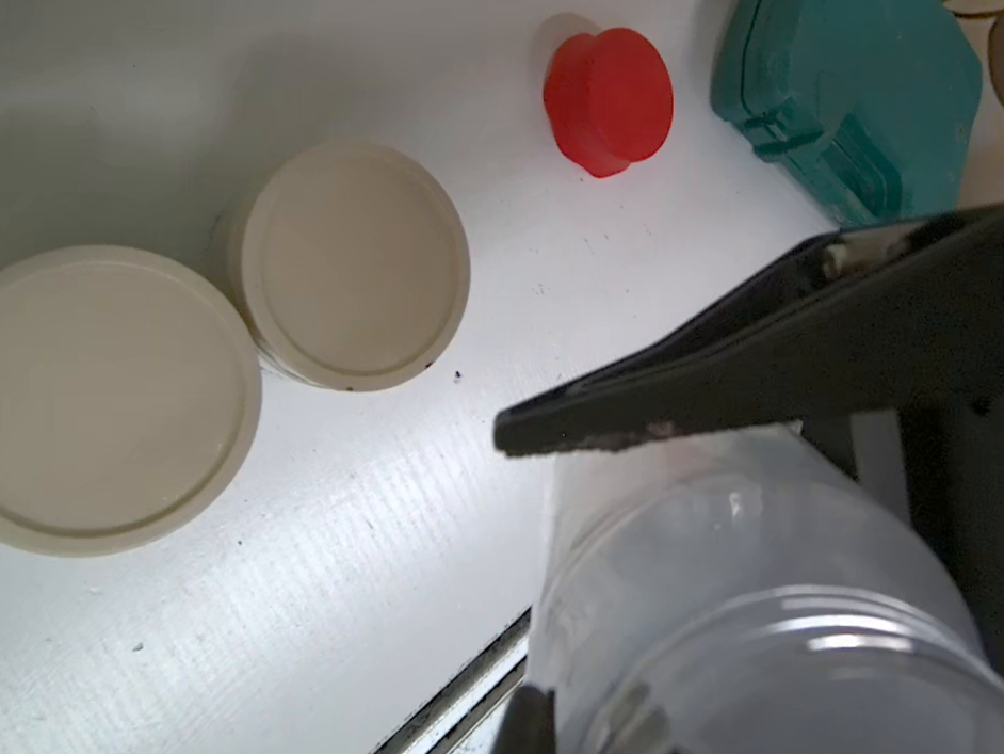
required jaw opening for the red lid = 3 inches
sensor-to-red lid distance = 14 inches
